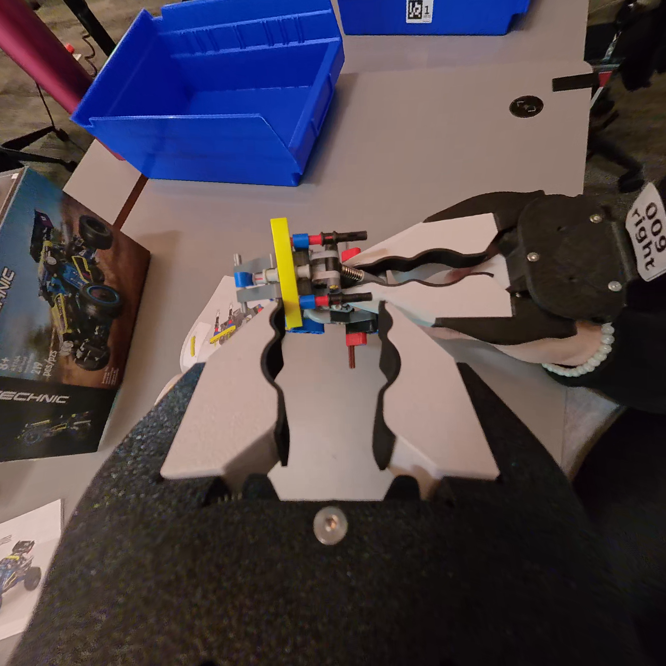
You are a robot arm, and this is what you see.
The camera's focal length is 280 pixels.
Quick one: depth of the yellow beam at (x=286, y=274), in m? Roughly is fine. Approximately 0.14 m.
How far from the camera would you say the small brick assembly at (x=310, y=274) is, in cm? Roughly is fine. It's roughly 15 cm from the lens.
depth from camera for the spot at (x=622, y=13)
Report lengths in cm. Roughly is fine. 58 cm, roughly.
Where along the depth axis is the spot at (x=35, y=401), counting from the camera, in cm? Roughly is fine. Somewhere near 25 cm.
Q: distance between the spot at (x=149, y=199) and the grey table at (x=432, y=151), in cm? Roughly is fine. ~41 cm
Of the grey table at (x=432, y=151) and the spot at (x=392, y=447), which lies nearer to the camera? The spot at (x=392, y=447) is closest.
